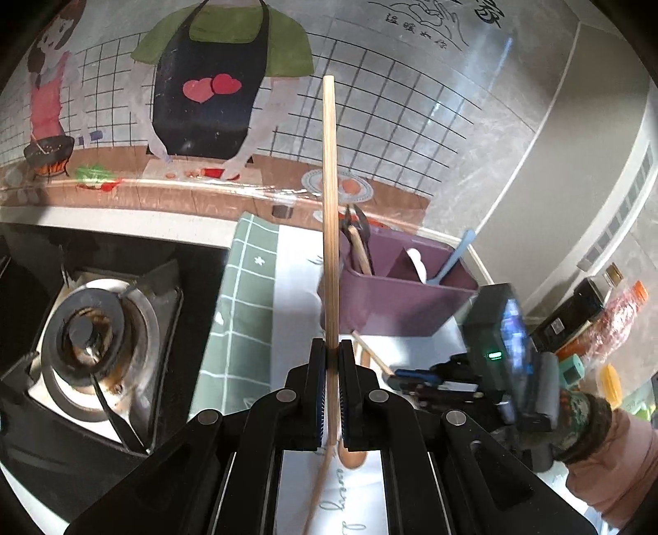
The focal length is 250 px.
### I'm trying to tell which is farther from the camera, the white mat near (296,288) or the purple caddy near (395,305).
The white mat

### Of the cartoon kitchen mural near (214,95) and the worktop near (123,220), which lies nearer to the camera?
The cartoon kitchen mural

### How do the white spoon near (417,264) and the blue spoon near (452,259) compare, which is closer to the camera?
The white spoon

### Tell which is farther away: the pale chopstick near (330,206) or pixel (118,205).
Pixel (118,205)

